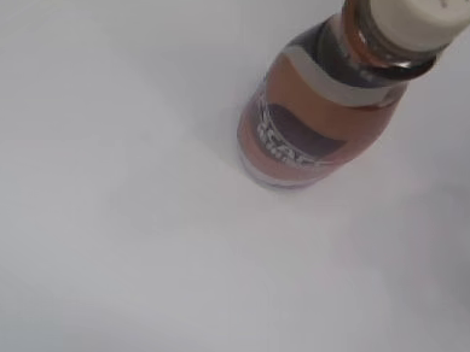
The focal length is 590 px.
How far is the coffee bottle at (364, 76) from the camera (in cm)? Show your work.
True size ~ 4.4 cm
Endpoints: (309, 30), (398, 104)
Apparent size = sqrt((398 - 309)**2 + (104 - 30)**2) = 116 px
Depth = focal length * true size / apparent size = 590 * 4.4 / 116 = 22.4 cm
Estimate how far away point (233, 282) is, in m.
0.312
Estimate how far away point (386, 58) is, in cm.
19.2
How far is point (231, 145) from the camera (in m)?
0.320
